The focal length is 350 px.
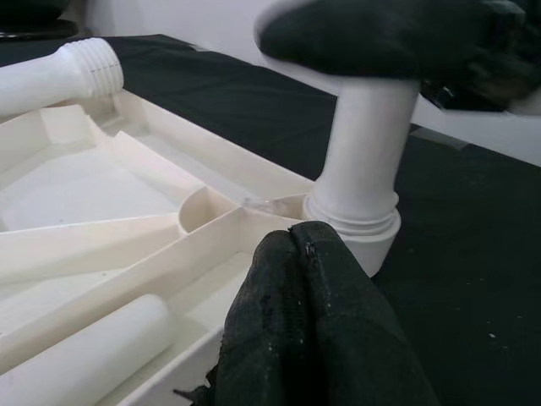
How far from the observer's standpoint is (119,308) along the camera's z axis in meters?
0.153

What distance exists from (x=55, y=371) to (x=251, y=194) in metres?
0.158

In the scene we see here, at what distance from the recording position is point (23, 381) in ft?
0.398

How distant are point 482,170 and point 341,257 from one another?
33.9 cm

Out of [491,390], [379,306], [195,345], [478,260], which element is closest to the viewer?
[379,306]

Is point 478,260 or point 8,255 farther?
point 478,260

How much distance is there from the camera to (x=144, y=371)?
0.144 m

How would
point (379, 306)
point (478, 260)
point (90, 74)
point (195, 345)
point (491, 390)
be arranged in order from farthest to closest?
point (90, 74), point (478, 260), point (491, 390), point (195, 345), point (379, 306)

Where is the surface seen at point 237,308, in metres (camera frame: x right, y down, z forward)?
(-0.007, 0.021, 0.069)

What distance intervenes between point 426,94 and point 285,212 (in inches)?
3.82

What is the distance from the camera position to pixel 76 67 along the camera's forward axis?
0.980 feet

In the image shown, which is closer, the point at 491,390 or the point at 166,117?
the point at 491,390

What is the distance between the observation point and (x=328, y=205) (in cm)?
19.2

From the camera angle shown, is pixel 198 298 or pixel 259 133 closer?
pixel 198 298

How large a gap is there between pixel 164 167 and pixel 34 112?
138 millimetres

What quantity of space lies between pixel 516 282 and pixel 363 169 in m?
0.137

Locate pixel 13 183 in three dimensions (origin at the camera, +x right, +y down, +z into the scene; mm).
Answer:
(-191, -16, 249)

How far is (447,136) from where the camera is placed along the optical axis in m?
0.412

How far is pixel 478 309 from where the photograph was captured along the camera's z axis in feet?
0.660

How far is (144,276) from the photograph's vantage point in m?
0.163

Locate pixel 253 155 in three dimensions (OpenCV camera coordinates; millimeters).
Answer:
(-16, -37, 252)

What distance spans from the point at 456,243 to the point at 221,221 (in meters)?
0.171

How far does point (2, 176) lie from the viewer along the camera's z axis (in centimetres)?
25.5
